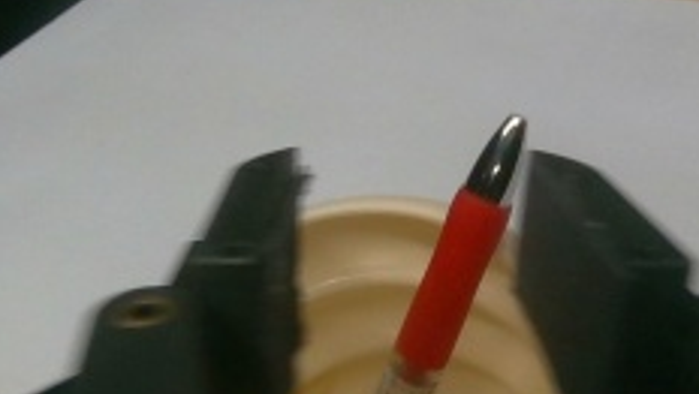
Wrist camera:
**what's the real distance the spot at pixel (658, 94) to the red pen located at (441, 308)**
About 0.236 meters, straight-line.

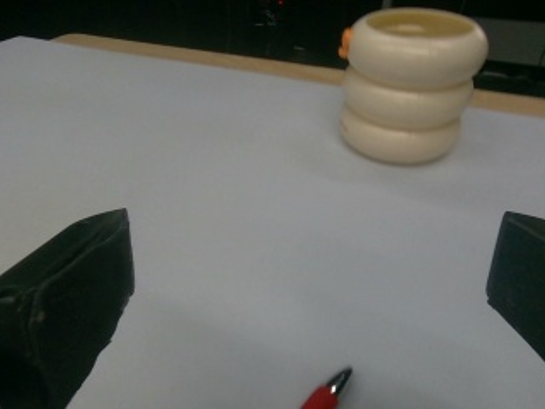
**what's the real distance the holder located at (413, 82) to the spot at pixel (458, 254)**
About 0.122 meters, straight-line.

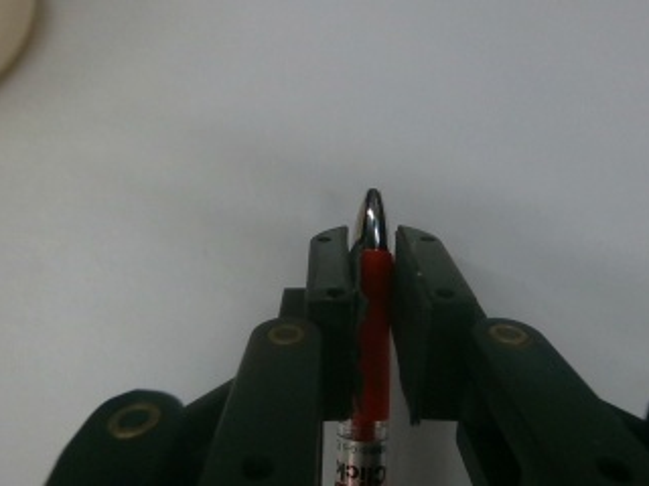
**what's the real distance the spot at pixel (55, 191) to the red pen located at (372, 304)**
About 0.122 meters, straight-line.

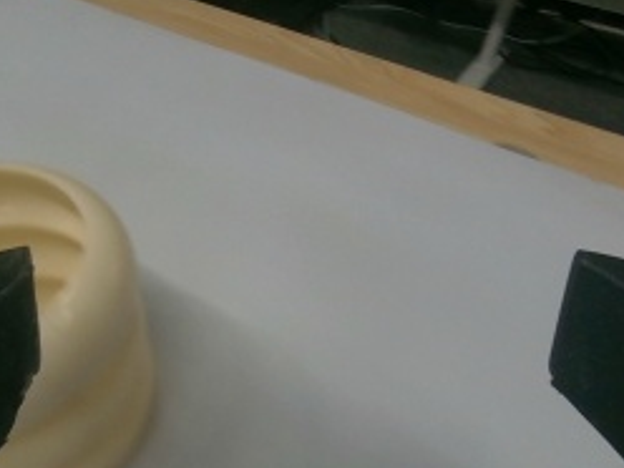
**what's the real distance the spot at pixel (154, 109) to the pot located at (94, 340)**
About 0.260 meters, straight-line.

